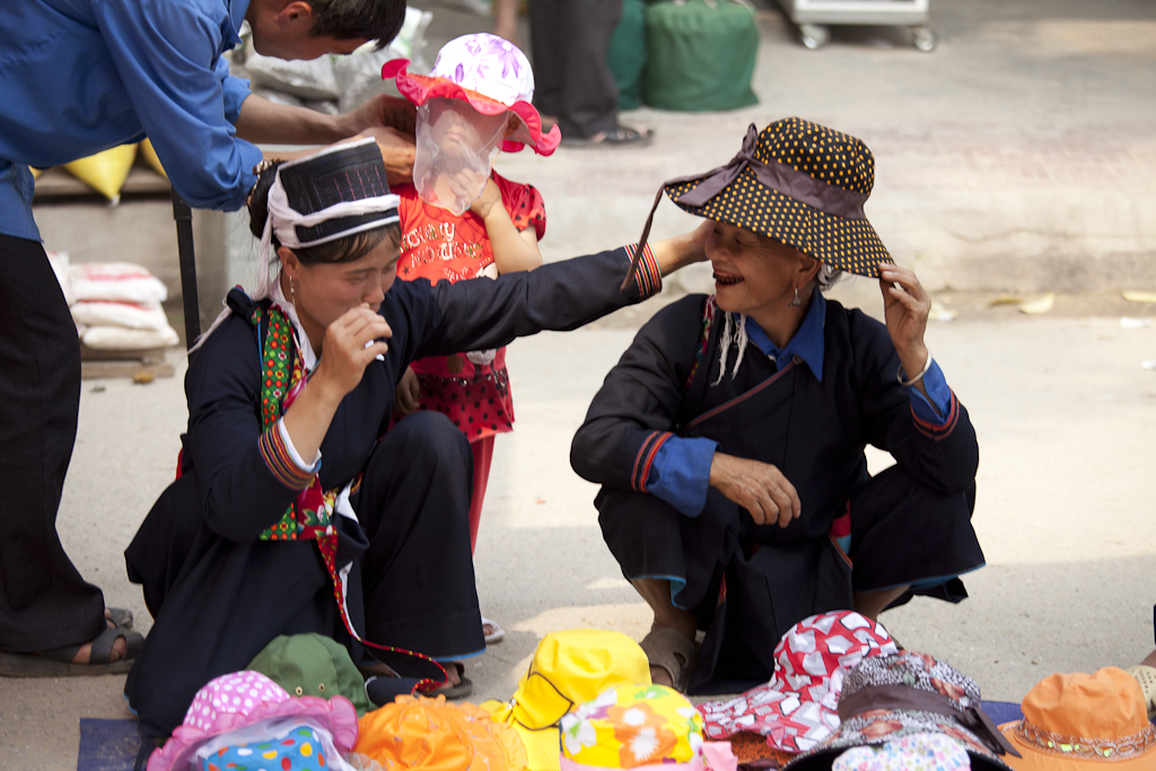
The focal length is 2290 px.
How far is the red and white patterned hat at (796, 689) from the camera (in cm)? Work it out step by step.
Edges: (713, 738), (860, 614)
True size ~ 36.6 cm
Size in the image = sqrt((860 - 713)**2 + (738 - 614)**2) = 192 px
Depth = focal length * true size / size in the image = 2290 * 36.6 / 192 = 436.5 cm
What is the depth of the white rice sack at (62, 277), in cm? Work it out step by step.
Edges: (47, 250), (70, 306)
True size ~ 22.5 cm
Size in the image = sqrt((70 - 47)**2 + (306 - 250)**2) = 61 px
Depth = focal length * true size / size in the image = 2290 * 22.5 / 61 = 844.7 cm
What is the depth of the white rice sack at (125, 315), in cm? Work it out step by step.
Edges: (71, 314), (166, 316)
True size ~ 35.2 cm
Size in the image = sqrt((166 - 71)**2 + (316 - 314)**2) = 95 px
Depth = focal length * true size / size in the image = 2290 * 35.2 / 95 = 848.5 cm
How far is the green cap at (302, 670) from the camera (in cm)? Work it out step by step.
Edges: (247, 665), (374, 707)
True size ~ 24.9 cm
Size in the image = sqrt((374 - 247)**2 + (707 - 665)**2) = 134 px
Depth = focal length * true size / size in the image = 2290 * 24.9 / 134 = 425.5 cm
